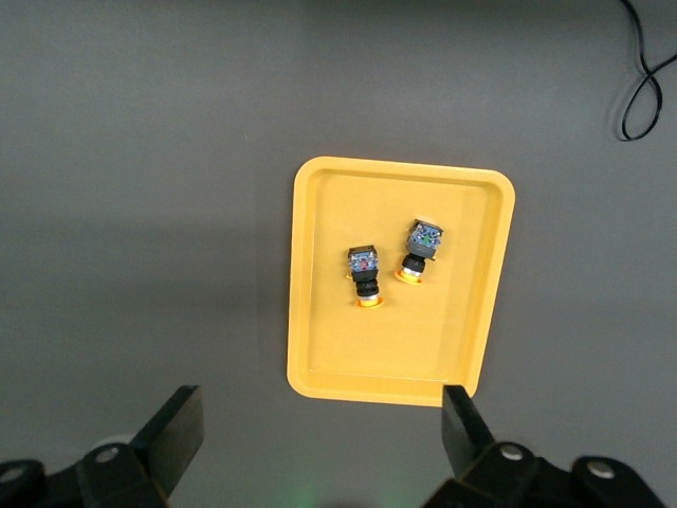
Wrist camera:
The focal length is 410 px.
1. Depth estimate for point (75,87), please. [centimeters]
49 cm.
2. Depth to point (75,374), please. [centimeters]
61 cm.
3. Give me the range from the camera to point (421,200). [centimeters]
52 cm.
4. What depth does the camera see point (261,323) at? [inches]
23 in.
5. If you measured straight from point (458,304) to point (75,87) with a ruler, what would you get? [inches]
22 in.
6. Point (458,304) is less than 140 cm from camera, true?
Yes.
